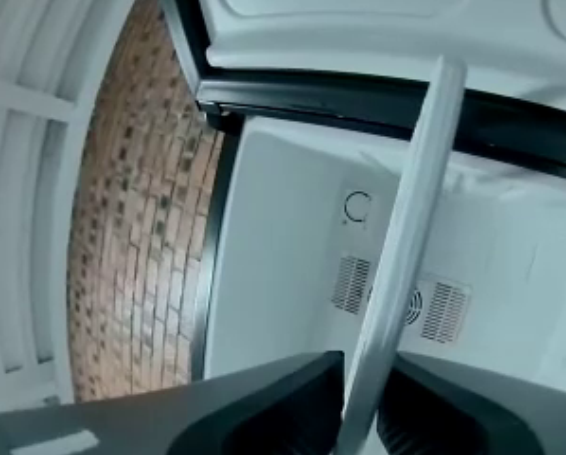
the surface at 190,196 / the surface at 370,48 distance ... 74.7 cm
sensor-to-surface at 137,380 distance ... 97.6 cm
point-to-point distance the surface at 508,258–the surface at 262,18 ... 38.6 cm
camera distance the surface at 508,258 minus the surface at 493,72 ... 21.1 cm
nearest to cam (the surface at 370,48|the surface at 262,18) ... the surface at 370,48
lens-to-surface at 190,196 distance ... 80.2 cm
